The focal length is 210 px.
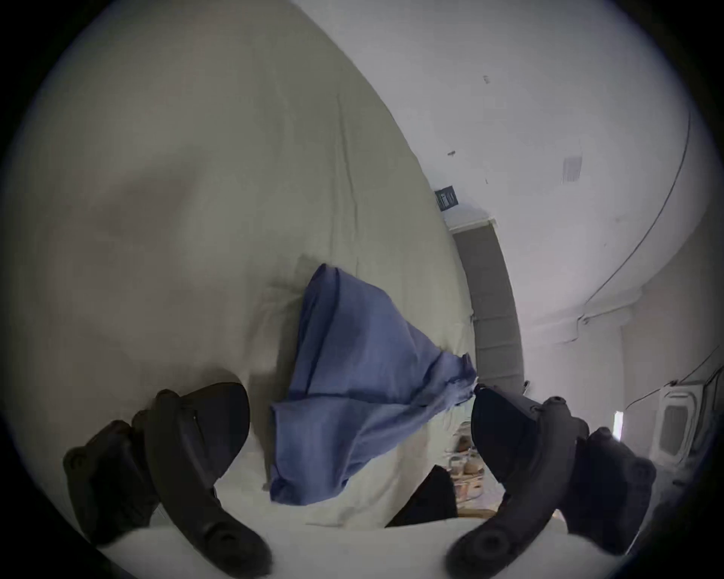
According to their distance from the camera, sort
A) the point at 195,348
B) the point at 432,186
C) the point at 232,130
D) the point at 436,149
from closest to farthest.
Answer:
1. the point at 195,348
2. the point at 232,130
3. the point at 436,149
4. the point at 432,186

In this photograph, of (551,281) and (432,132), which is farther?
(551,281)

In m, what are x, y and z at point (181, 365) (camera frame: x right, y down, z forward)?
(-0.073, 0.030, 0.062)

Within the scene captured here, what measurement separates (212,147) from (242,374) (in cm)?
12.4

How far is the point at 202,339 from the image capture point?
7.3 cm

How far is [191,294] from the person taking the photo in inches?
2.85

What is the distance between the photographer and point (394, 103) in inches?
25.73

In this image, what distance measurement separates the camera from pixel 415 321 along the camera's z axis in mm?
314

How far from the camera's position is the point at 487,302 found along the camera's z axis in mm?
1074

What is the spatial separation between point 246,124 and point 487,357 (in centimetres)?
122.8

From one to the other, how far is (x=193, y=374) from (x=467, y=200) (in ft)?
4.729

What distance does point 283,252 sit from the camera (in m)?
0.123

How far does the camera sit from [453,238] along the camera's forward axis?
1275 mm

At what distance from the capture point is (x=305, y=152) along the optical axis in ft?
0.508

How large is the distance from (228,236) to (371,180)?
9.07 inches

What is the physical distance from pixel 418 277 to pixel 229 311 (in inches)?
12.87

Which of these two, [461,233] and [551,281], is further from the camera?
[551,281]

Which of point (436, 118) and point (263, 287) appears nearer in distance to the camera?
point (263, 287)

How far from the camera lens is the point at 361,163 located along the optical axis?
25.2cm

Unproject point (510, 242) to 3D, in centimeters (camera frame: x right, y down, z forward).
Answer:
(127.0, -40.8, 152.5)

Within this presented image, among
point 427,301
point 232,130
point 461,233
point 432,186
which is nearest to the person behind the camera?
point 232,130

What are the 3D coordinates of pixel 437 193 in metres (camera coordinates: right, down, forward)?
(0.447, -0.575, 1.135)

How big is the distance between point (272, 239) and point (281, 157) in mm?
69
